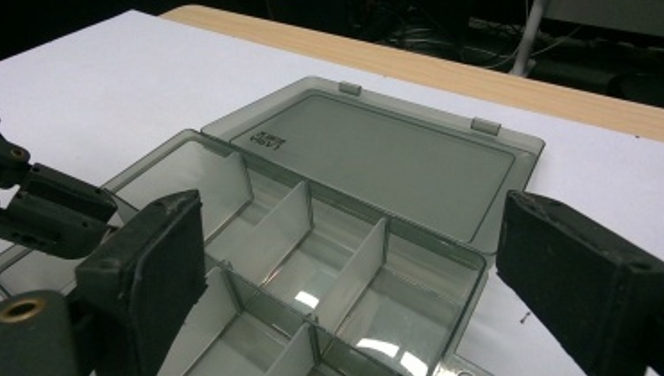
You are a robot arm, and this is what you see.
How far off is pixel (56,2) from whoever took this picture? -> 86.0 cm
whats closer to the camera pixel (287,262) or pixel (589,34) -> pixel (287,262)
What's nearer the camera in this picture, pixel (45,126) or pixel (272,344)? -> pixel (272,344)
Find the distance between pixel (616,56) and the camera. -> 164.4 cm
